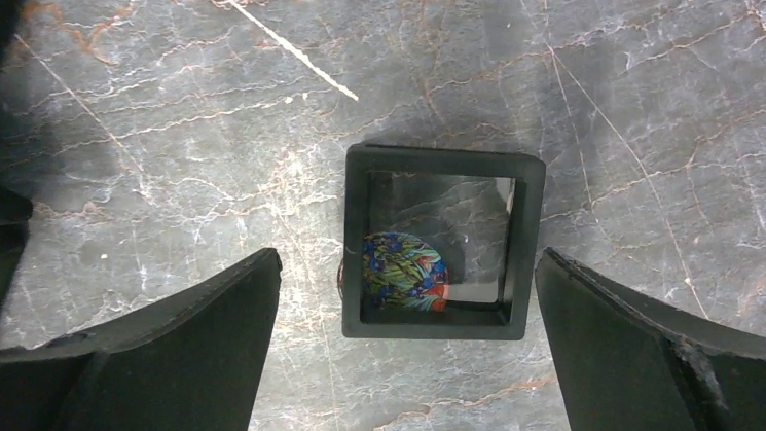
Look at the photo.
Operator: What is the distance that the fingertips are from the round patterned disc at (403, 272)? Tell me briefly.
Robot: From the fingertips, the distance to the round patterned disc at (403, 272) comes to 22 millimetres.
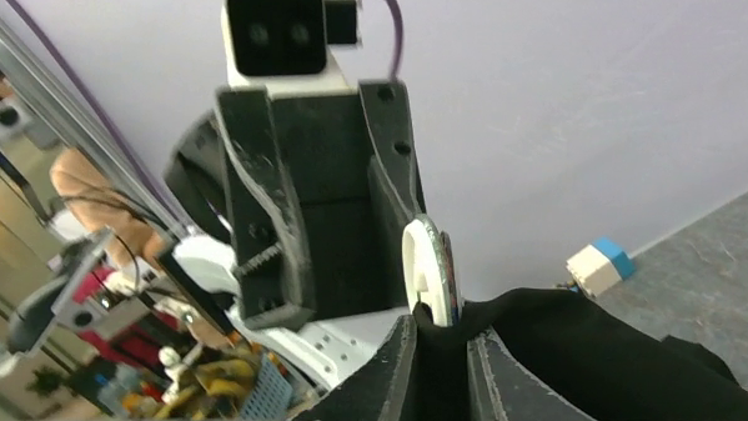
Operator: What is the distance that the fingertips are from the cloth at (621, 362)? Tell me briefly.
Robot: From the fingertips, the distance to the cloth at (621, 362) comes to 48 millimetres.
